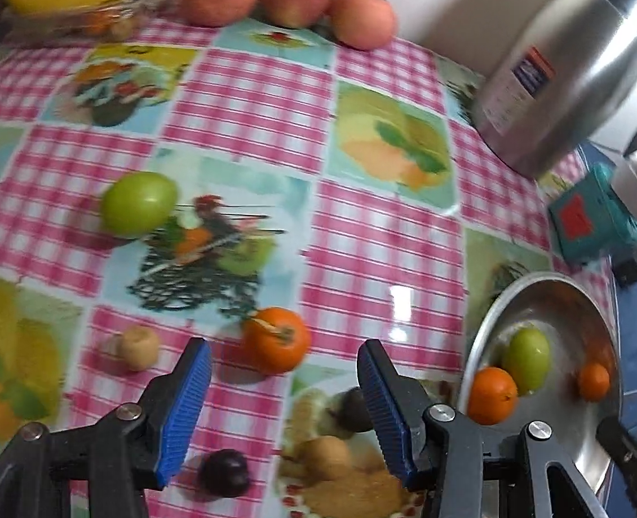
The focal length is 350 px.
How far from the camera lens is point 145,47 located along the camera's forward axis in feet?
0.851

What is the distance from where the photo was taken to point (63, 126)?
207 mm

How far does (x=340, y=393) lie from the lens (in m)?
0.200

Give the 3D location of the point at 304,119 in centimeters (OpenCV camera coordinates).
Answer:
(-0.9, -11.2, 26.3)

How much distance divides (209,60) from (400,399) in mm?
307

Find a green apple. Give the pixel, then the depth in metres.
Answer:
[138,210], 0.174 metres

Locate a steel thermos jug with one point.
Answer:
(574, 66)

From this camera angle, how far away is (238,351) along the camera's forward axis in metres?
0.192

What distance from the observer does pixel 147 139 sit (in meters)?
0.223

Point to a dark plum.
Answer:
(225, 472)

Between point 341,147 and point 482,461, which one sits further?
point 341,147

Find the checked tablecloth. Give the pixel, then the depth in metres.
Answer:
(253, 94), 0.261 metres

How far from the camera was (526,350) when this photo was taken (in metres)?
0.210

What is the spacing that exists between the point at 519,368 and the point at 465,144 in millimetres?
215

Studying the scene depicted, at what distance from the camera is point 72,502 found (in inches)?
5.00

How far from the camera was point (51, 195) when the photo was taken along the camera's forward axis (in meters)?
0.189

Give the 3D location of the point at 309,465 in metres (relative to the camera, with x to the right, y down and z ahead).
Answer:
(-0.002, 0.114, 0.167)

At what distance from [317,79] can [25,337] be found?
31.1 cm

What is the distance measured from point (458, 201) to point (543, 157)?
0.440ft

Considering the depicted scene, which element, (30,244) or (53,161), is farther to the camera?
(53,161)

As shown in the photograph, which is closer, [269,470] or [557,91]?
[269,470]

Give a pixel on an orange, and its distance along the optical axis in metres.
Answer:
(277, 339), 0.171 metres

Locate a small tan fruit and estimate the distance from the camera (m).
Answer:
[137, 348], 0.158 m
